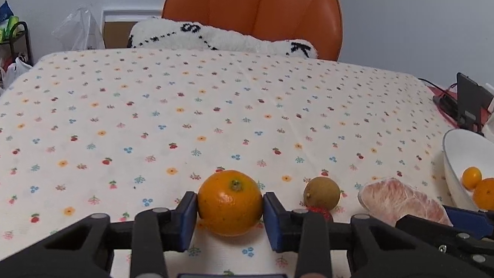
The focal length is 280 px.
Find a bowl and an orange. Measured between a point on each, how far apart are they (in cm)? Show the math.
Bowl: at (465, 149), depth ≈ 25.3 cm
Orange: at (229, 199), depth ≈ 14.4 cm
Offset across the image ≈ 28.5 cm
Depth offset = 25.3 − 14.4 = 10.9 cm
Distance = √(offset across the image² + depth offset²) = √(28.5² + 10.9²) = 30.5 cm
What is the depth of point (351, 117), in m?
0.31
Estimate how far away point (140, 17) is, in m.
1.42
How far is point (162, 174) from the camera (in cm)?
20.1
